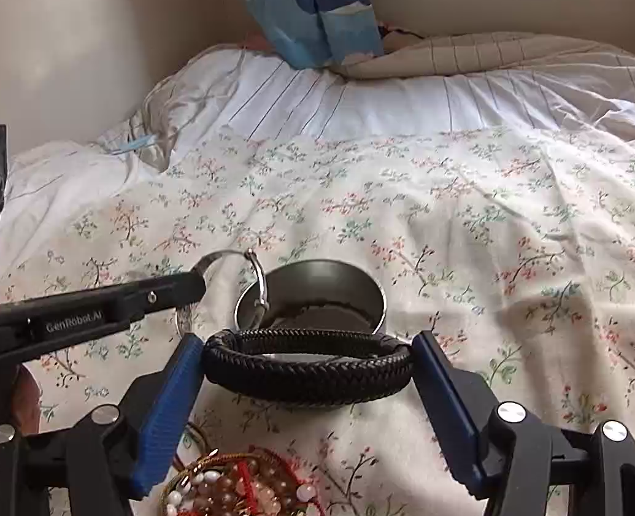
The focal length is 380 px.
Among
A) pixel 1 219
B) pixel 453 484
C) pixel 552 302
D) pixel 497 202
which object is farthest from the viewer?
pixel 1 219

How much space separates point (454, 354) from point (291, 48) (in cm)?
86.6

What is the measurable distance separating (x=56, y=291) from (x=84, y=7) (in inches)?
30.33

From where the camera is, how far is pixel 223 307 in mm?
316

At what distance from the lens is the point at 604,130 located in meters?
0.440

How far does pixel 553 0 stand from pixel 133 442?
1.161 m

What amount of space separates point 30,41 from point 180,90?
402 mm

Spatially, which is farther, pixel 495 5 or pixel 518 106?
pixel 495 5

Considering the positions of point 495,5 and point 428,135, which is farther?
point 495,5

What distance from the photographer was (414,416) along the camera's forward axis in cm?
20.9

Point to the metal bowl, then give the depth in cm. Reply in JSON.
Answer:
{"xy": [324, 292], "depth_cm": 28.6}

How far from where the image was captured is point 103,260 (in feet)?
1.315

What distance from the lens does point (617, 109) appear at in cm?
44.3

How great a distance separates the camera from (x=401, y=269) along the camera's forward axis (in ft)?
1.029

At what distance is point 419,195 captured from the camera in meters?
0.389

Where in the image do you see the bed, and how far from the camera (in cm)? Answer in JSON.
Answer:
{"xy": [582, 264], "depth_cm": 21.7}

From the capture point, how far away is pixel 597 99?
1.570 feet

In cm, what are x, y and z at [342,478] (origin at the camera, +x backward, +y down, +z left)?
(-18.3, 12.1, -1.4)

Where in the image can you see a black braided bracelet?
(309, 367)

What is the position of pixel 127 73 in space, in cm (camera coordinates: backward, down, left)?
(-81.0, -47.8, 49.5)
